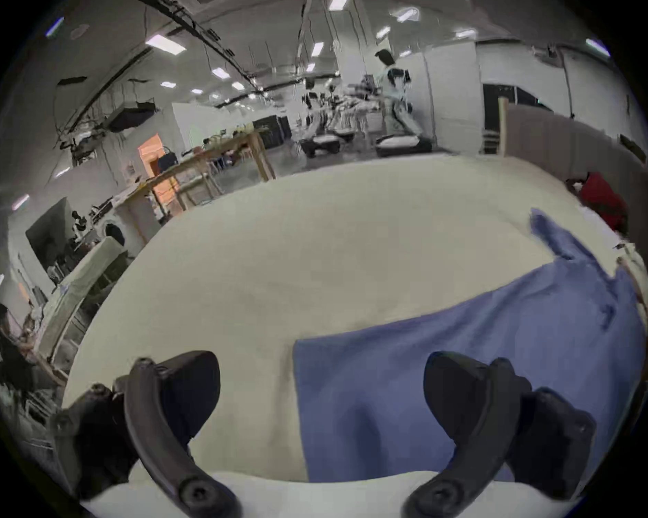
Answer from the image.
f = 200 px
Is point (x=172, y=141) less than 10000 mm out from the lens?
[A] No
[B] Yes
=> [B]
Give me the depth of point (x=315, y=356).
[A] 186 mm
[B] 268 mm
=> [A]
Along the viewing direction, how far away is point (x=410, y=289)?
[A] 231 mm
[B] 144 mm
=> [A]
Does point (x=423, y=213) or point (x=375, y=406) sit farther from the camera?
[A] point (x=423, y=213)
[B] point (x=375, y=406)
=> [A]
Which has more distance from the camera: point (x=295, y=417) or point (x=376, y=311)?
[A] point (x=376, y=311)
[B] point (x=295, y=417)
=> [A]
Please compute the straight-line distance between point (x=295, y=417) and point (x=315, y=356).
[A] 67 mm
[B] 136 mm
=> [A]
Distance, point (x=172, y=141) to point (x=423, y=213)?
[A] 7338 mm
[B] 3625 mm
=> [A]
